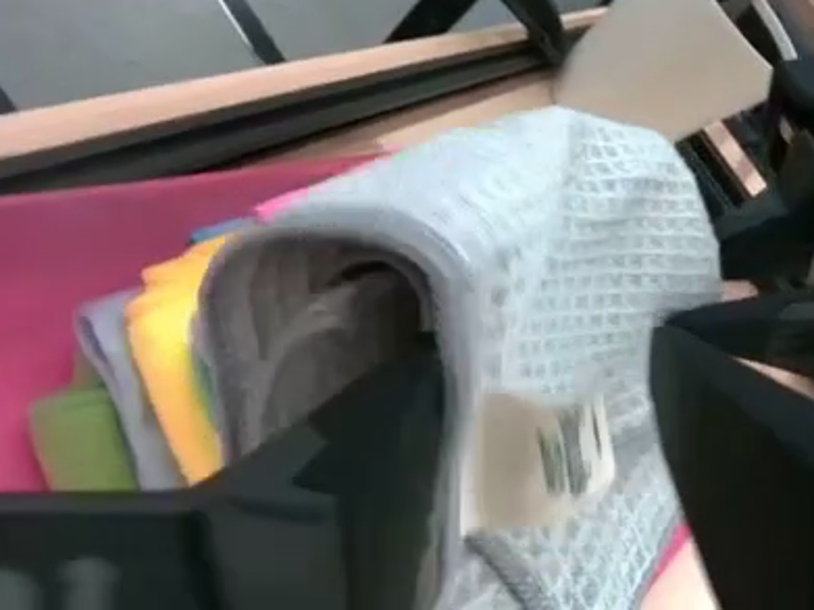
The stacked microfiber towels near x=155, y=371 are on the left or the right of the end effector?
left
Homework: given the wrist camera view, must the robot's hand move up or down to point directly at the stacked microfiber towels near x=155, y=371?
down
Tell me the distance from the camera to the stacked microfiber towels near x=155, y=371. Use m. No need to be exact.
0.19 meters
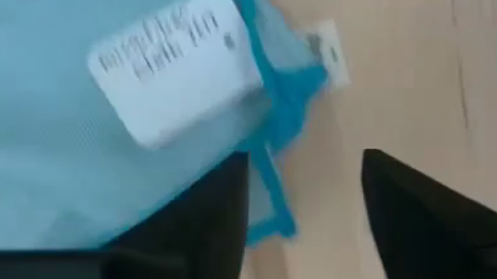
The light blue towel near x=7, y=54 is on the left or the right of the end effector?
left
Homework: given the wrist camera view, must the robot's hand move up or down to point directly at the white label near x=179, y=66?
up
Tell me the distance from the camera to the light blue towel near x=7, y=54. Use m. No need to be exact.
0.16 meters
